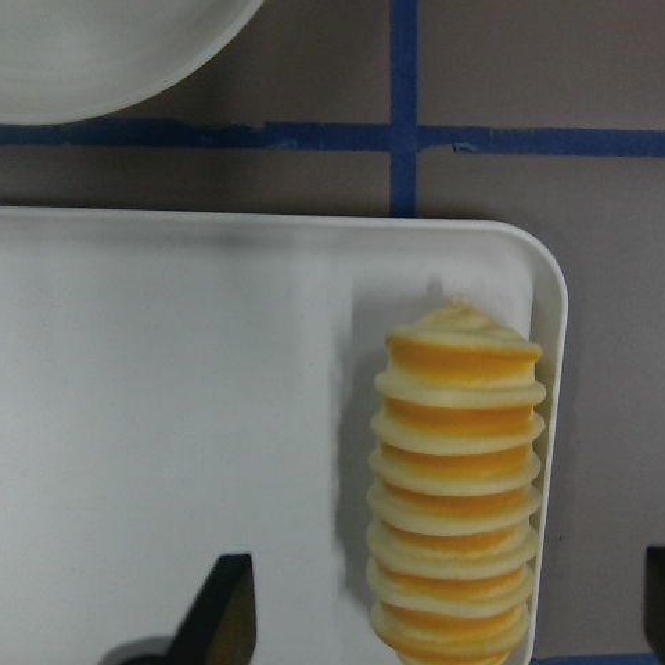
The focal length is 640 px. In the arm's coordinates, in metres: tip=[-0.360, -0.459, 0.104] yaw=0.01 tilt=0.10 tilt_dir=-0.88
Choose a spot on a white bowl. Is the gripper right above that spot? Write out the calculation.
White bowl: pixel (32, 61)
Spot straight below the gripper: (418, 458)
Gap right in the picture: about -0.129 m
Gap up in the picture: about 0.139 m
Picture right, in the arm's axes = (cos(yaw), sin(yaw)) = (cos(0.01), sin(0.01)) = (1.000, 0.010)
Picture up, in the arm's axes = (-sin(yaw), cos(yaw)) = (-0.010, 1.000)
Move = gap right * picture right + gap up * picture up = -0.129 * (1.000, 0.010) + 0.139 * (-0.010, 1.000) = (-0.130, 0.138) m
Goal = tip + move = (-0.360, -0.459) + (-0.130, 0.138) = (-0.490, -0.321) m
Distance to move = sqrt((-0.130)^2 + 0.138^2) = 0.190 m
Lined up (within 0.02 m)? 0.190 >= 0.02, so no
